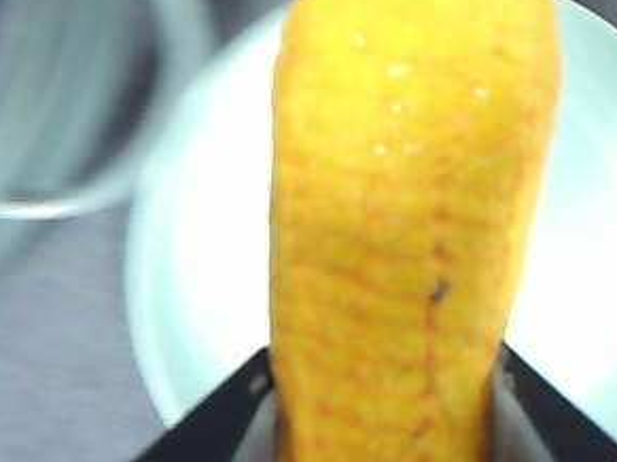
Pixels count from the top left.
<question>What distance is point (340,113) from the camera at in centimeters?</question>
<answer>~10.8 cm</answer>
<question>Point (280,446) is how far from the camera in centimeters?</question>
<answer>~11.9 cm</answer>
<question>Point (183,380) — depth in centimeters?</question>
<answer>~32.4 cm</answer>
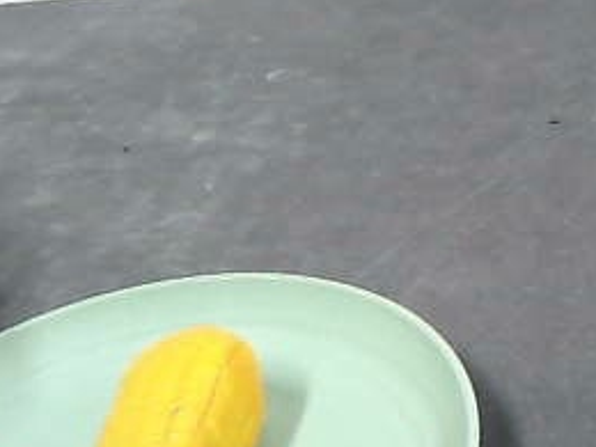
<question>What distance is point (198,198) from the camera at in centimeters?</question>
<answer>~50.7 cm</answer>
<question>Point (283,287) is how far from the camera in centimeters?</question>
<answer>~37.3 cm</answer>
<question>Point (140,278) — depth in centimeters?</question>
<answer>~45.0 cm</answer>
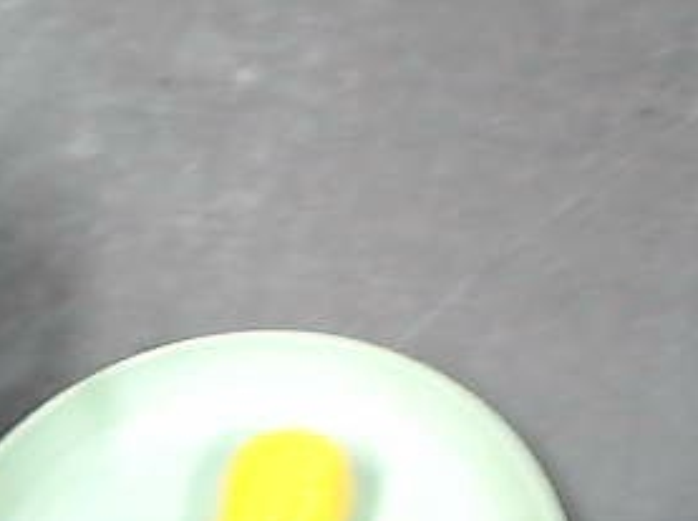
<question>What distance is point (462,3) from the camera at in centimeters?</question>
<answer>~59.7 cm</answer>
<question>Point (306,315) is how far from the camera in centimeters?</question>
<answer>~44.9 cm</answer>
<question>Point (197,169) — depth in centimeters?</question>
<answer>~51.6 cm</answer>
